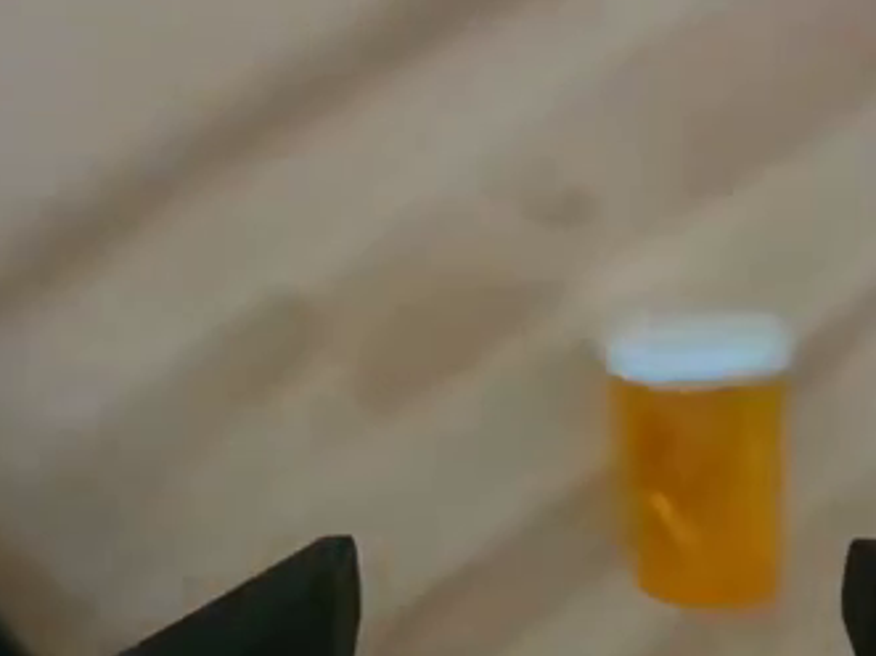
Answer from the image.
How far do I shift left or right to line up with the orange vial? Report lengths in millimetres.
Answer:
right by 34
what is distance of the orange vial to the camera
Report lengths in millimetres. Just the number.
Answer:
227
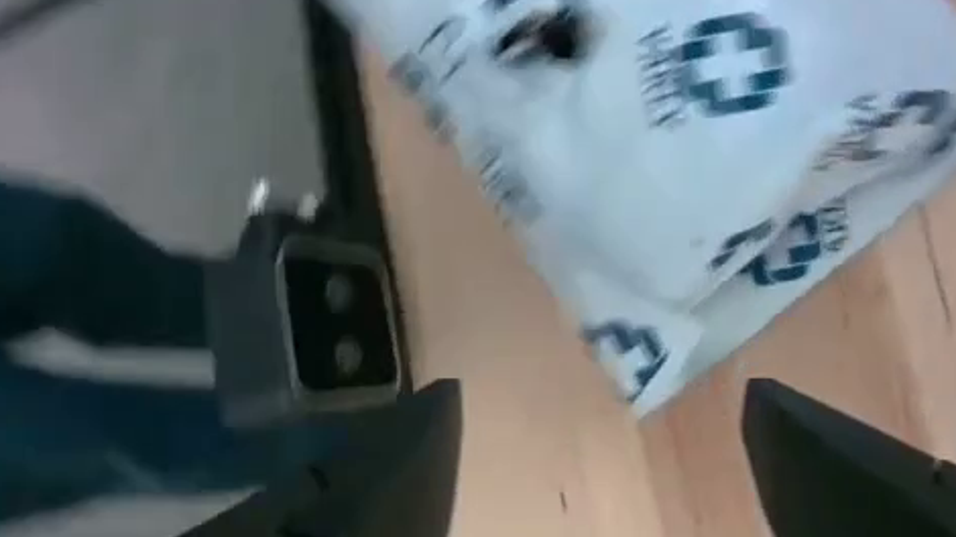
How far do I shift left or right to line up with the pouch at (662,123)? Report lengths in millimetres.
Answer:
right by 11
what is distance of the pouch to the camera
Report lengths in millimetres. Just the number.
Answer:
140
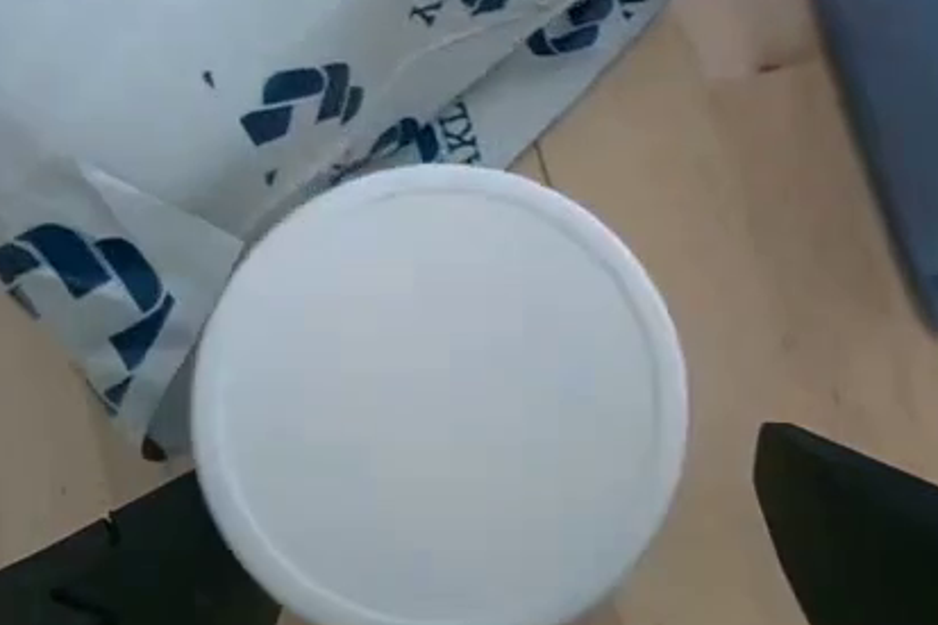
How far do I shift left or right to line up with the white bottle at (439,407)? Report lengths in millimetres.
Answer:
left by 14
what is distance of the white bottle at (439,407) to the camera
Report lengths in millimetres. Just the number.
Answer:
59
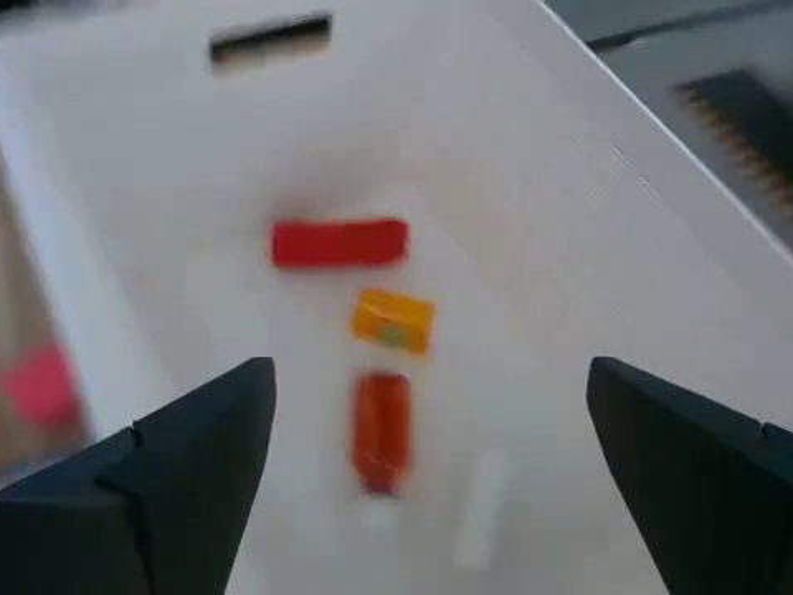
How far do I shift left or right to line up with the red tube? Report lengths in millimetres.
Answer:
left by 26
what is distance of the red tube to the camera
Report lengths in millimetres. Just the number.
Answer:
371
